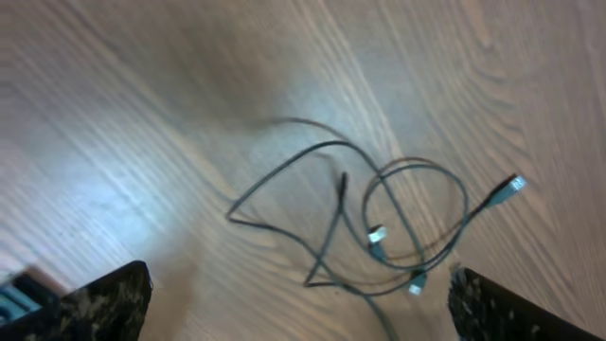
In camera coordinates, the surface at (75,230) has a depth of 0.285 meters.
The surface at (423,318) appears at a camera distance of 0.393 meters.
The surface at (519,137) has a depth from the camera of 0.328 meters.
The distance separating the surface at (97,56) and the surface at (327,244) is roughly 0.271 meters.
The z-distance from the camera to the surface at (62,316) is 0.062 meters.
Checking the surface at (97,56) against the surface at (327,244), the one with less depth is the surface at (97,56).
